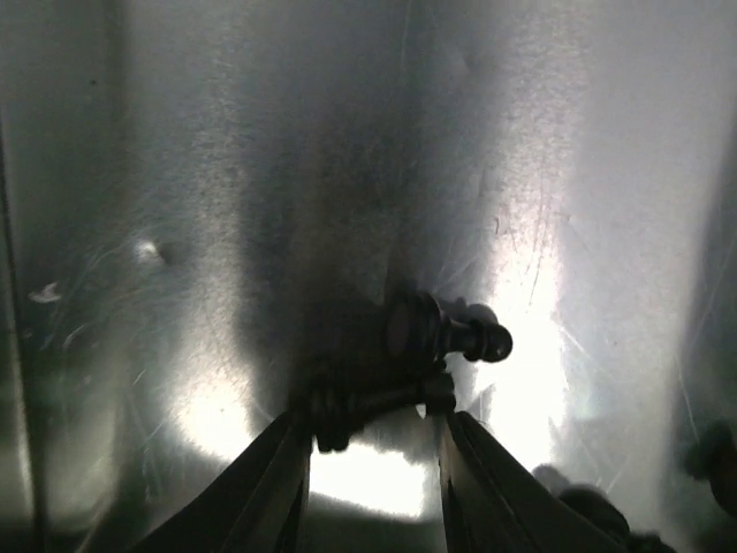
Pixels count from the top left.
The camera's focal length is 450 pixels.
pixel (185, 485) depth value ... 10.1 cm
camera-to-pixel (365, 454) distance ... 9.5 cm
depth to pixel (667, 264) ... 9.4 cm
camera depth of pixel (413, 164) ... 8.7 cm
measured depth of pixel (198, 434) ... 9.8 cm
distance from camera to pixel (40, 228) ... 8.7 cm
straight-line distance pixel (667, 264) to pixel (306, 308) ... 7.6 cm
lens-to-pixel (306, 308) distance ... 9.2 cm
